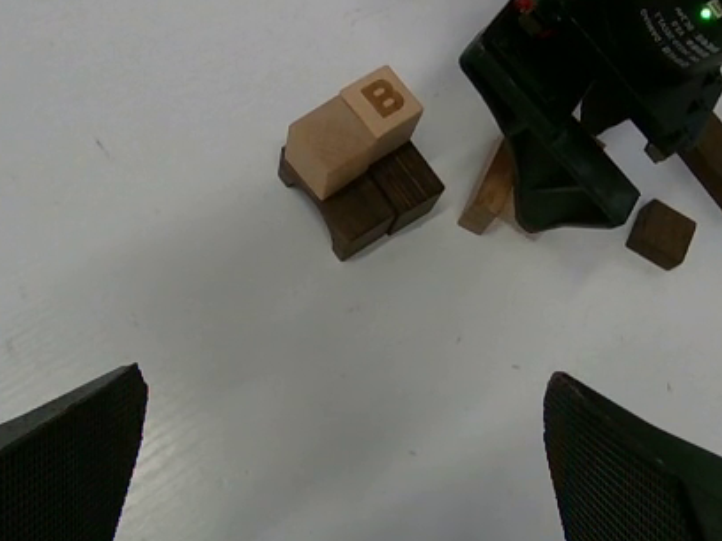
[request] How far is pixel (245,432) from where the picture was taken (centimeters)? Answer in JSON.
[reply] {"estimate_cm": 32.7}
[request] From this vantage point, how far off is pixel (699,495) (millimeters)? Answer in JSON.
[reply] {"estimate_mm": 80}
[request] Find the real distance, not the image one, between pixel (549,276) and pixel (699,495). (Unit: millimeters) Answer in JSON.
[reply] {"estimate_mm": 310}
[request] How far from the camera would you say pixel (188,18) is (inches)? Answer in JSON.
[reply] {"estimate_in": 15.7}
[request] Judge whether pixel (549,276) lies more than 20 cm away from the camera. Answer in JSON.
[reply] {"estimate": true}
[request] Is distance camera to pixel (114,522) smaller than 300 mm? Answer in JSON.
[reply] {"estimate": true}
